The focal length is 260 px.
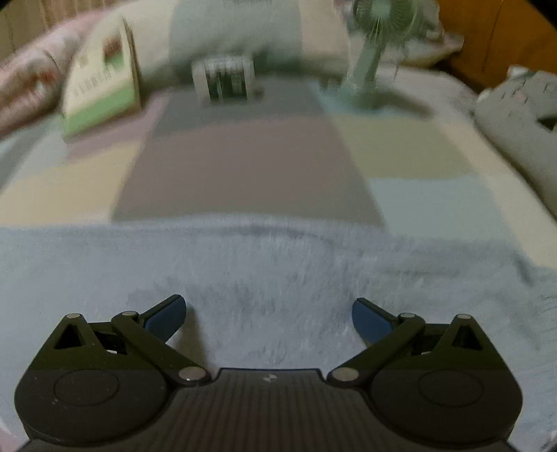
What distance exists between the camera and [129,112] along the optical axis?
0.355 metres

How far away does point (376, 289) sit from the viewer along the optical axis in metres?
0.160

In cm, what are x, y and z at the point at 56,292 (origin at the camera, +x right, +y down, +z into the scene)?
(-17.9, 4.5, 15.9)

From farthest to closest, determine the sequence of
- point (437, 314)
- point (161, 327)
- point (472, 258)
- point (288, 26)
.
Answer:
point (288, 26) > point (472, 258) > point (437, 314) > point (161, 327)

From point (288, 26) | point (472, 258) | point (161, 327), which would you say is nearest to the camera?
point (161, 327)

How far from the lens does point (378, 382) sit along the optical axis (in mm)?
51

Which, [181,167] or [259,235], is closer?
[259,235]

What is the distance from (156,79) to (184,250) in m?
0.395

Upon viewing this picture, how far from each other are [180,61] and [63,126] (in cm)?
25.3

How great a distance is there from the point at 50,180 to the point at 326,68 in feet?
1.524

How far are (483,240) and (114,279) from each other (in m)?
0.314

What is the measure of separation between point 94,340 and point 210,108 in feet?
1.138

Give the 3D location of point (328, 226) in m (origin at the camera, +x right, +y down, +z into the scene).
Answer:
(0.044, -0.010, 0.192)

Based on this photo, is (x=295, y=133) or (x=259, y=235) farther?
(x=295, y=133)

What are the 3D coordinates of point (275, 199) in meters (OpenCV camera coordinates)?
(0.004, -0.033, 0.213)

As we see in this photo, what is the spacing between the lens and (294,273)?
170 mm

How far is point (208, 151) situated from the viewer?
261mm

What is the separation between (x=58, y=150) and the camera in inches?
12.62

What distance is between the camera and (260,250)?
0.595 feet

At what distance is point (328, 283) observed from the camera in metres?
0.165

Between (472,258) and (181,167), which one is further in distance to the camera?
(181,167)

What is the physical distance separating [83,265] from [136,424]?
191 mm

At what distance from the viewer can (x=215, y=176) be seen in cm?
23.5
